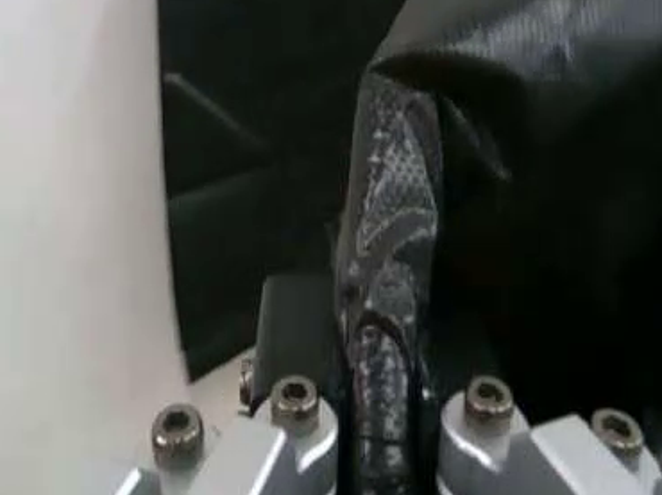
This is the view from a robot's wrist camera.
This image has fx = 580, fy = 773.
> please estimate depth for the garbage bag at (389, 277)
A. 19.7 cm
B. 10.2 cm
B
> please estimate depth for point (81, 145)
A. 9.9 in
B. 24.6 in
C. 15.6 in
C
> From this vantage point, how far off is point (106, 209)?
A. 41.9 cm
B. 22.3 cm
A
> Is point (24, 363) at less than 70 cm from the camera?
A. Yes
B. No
A
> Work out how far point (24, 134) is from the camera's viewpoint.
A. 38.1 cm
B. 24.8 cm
A
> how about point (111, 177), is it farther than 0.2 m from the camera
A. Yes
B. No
A
